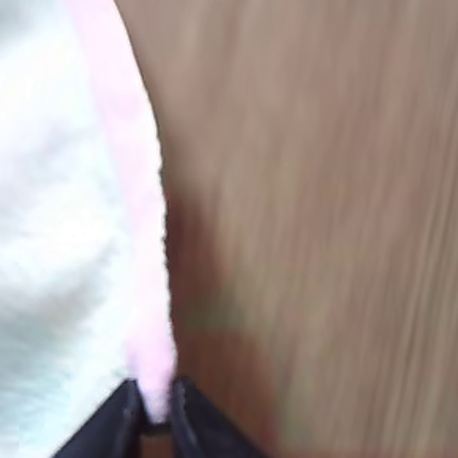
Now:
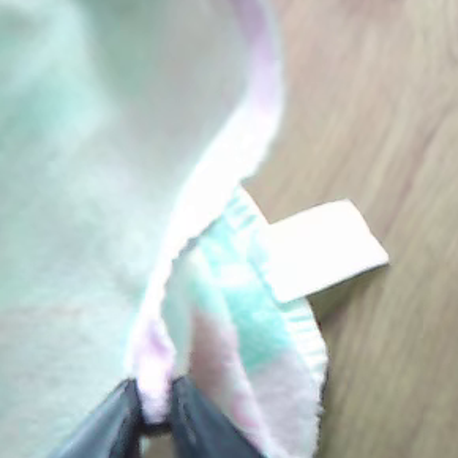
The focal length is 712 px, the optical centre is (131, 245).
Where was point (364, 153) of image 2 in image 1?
[167, 1]
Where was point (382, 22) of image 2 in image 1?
out of view
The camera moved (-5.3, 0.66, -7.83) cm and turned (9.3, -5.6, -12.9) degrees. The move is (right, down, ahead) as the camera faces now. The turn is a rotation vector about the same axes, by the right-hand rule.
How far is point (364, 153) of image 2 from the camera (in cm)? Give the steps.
Match in image 1: (167, 1)
Lens distortion: small
Corrected for the turn = (167, 1) rotated by (-9.3, 5.6, 12.9) degrees = (274, 143)
Shift in x = 274 - 364 = -90 px
Pixels from centre = 274 - 131 = 143 px
Depth = (focal length * move right - pixels from centre * move ahead) / shift = (712 * (-5.3) - 143 * (-7.83)) / (-90) = (-3773.6 - (-1119.69)) / (-90) = -2653.91 / (-90) = 29.5 cm
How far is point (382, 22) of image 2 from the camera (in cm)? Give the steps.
Match in image 1: out of view, so can't triangulate
Depth by eye ≈ 32.1 cm
